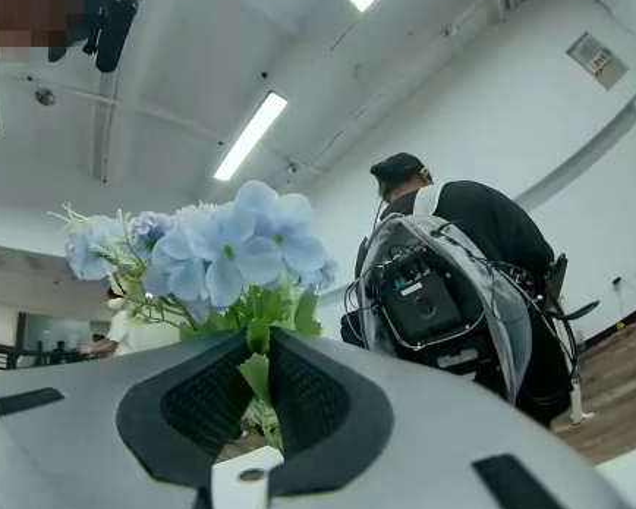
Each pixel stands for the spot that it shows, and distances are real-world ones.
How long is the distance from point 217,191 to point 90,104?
204.5 cm

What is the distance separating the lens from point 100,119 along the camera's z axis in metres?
1.361

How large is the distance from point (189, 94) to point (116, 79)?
0.774 metres

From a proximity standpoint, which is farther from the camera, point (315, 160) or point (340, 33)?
point (315, 160)

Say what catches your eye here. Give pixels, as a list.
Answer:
- flower stems (261, 380)

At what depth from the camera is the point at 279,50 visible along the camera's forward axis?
158.3 cm

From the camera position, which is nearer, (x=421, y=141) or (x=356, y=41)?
(x=356, y=41)

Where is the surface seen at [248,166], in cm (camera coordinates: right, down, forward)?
(-94.5, -122.6, 280.9)

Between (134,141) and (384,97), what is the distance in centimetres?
307.1

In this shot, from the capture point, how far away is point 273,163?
9.485 feet

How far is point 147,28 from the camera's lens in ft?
2.834

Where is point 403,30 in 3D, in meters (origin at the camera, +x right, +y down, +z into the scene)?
(1.030, -2.169, 1.582)

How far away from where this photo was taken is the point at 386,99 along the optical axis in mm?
2194

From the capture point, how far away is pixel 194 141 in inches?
86.69

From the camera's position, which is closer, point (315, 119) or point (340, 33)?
point (340, 33)

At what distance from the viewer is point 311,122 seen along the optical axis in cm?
241.4

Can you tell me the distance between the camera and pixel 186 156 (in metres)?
2.367

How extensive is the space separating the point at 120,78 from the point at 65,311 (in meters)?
6.959
